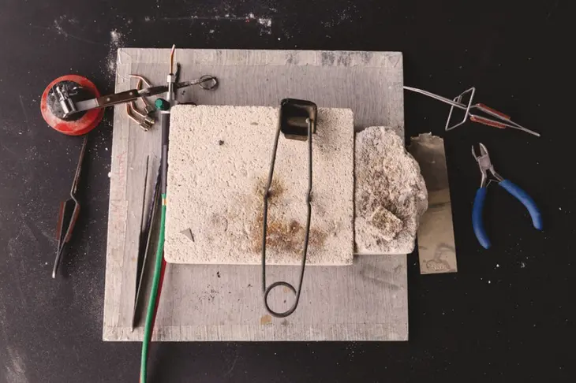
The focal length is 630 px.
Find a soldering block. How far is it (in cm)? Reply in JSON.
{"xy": [240, 184], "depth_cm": 63.9}
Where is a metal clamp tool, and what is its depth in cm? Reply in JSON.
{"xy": [303, 132], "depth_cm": 62.7}
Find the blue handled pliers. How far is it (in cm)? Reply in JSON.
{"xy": [506, 186], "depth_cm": 71.6}
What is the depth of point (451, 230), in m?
0.71
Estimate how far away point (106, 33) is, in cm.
74.7
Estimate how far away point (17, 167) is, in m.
0.73
